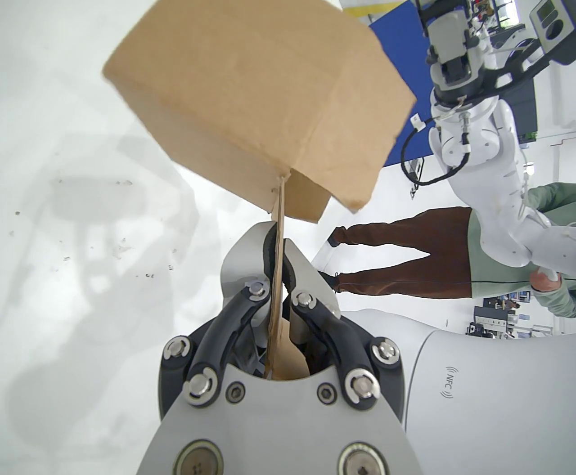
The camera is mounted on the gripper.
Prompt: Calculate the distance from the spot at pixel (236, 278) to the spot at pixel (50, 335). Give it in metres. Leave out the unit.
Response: 0.189

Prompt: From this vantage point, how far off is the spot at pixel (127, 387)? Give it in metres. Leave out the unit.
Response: 0.193

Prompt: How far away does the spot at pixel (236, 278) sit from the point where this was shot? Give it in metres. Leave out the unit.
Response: 0.092

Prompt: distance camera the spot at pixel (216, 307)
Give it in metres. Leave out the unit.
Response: 0.254

